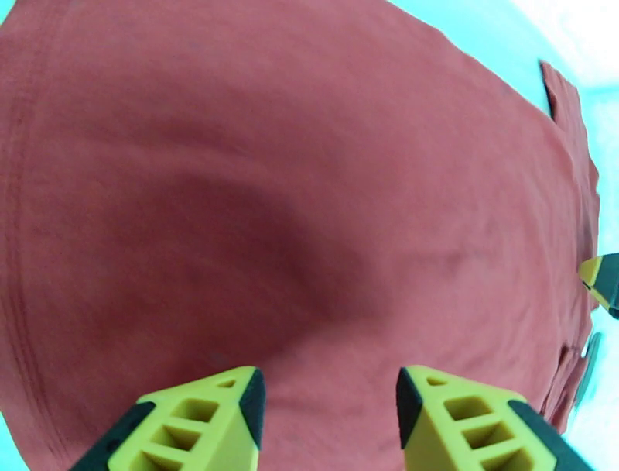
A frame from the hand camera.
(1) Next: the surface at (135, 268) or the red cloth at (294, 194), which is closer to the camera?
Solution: Closer: the surface at (135, 268)
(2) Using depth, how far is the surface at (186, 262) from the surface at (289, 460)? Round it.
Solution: The distance is about 3 inches.
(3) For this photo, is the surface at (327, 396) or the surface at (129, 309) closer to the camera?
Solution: Pretty sure it's the surface at (129, 309).
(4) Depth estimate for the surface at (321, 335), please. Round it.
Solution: Depth: 4 inches.
